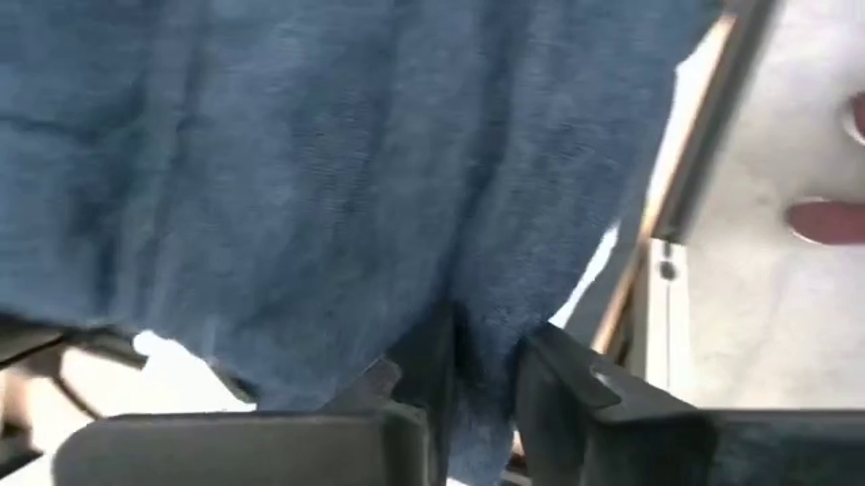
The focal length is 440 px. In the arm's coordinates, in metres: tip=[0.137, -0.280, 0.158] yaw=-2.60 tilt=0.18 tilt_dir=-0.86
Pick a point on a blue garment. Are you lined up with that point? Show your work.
Blue garment: pixel (465, 336)
Spot straight below the gripper: (476, 323)
Gap right in the picture: about -0.003 m
Gap up in the picture: about 0.001 m
Picture right, in the arm's axes = (cos(yaw), sin(yaw)) = (cos(-2.60), sin(-2.60)) = (-0.857, -0.516)
Picture up, in the arm's axes = (-sin(yaw), cos(yaw)) = (0.516, -0.857)
Move = gap right * picture right + gap up * picture up = -0.003 * (-0.857, -0.516) + 0.001 * (0.516, -0.857) = (0.003, 0.001) m
New position = tip + move = (0.137, -0.280) + (0.003, 0.001) = (0.140, -0.279) m
Length of the move = sqrt(0.003^2 + 0.001^2) = 0.003 m
Lined up (within 0.02 m)? 0.003 < 0.02, so yes
